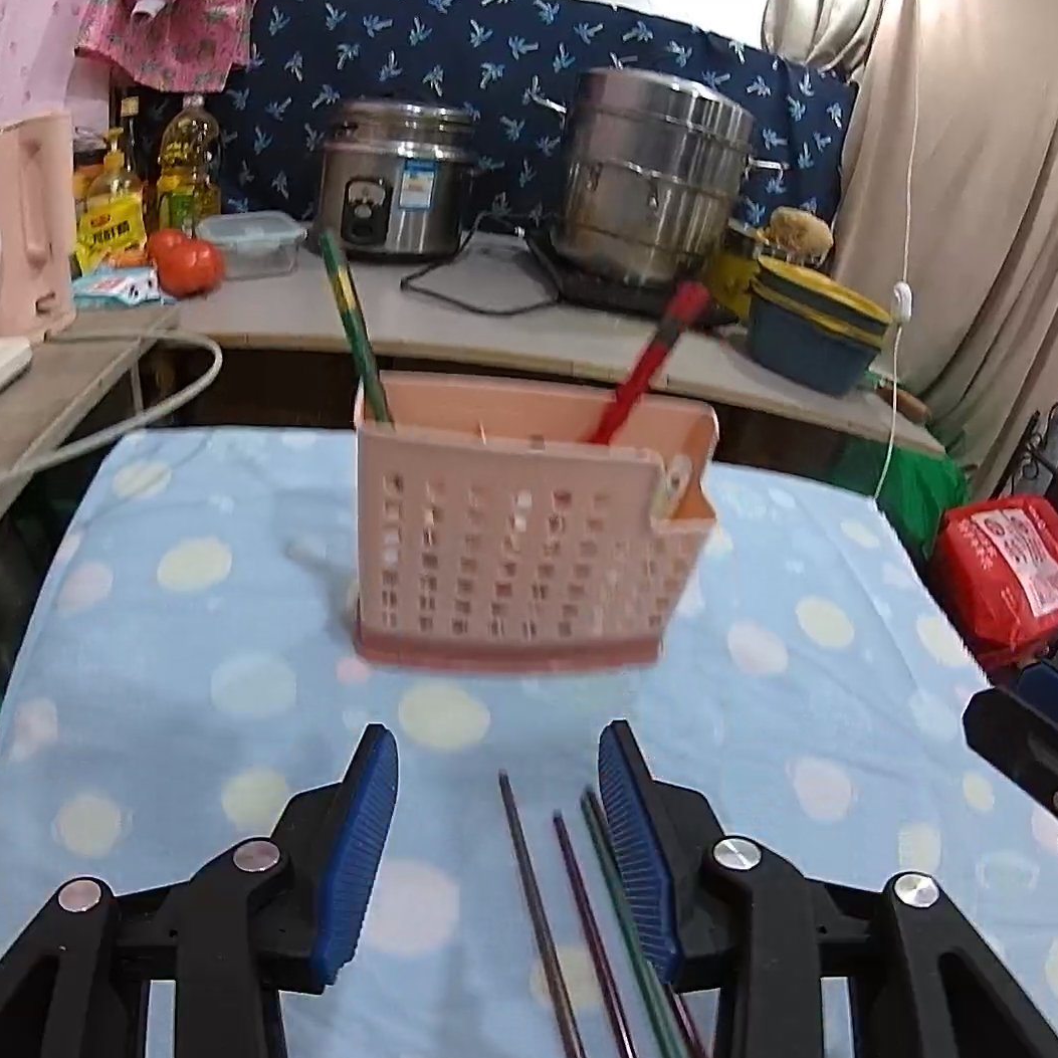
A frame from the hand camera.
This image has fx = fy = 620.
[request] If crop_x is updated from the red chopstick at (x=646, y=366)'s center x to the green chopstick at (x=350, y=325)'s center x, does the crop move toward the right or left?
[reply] left
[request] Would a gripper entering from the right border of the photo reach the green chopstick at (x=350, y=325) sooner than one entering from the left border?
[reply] no
